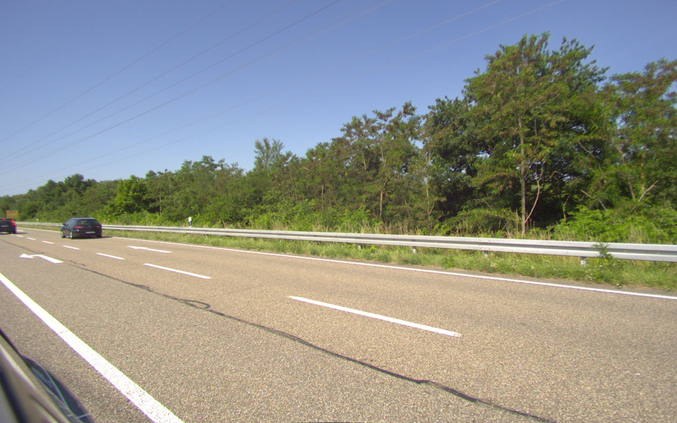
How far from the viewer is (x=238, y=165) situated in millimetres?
36358

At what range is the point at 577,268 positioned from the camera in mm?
7243

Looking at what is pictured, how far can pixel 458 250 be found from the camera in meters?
10.7

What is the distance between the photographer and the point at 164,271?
926cm

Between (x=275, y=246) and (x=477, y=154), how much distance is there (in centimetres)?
1360

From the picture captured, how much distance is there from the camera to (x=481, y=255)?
8.82m

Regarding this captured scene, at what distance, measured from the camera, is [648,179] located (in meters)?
16.0

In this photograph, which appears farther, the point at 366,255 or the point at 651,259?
the point at 366,255

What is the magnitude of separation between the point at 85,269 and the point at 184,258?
296 cm

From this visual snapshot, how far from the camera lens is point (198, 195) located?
34.8 metres

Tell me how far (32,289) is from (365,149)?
20112 millimetres

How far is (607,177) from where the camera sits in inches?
608

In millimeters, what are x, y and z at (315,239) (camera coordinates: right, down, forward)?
(-655, 1001, 12623)

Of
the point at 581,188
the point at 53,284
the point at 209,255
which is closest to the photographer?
the point at 53,284

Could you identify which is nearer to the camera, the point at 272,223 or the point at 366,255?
the point at 366,255

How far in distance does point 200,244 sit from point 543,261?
14.6 m

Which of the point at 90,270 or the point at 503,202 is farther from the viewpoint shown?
the point at 503,202

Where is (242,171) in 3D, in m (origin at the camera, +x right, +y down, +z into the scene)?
(-9.26, -3.85, 36.01)

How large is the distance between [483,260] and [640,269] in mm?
2908

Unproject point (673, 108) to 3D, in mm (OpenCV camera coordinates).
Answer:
(13908, -4042, 14373)

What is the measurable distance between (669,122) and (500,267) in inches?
502

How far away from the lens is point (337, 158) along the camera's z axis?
2389cm

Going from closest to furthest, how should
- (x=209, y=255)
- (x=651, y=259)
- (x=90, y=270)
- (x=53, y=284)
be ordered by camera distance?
(x=651, y=259) → (x=53, y=284) → (x=90, y=270) → (x=209, y=255)
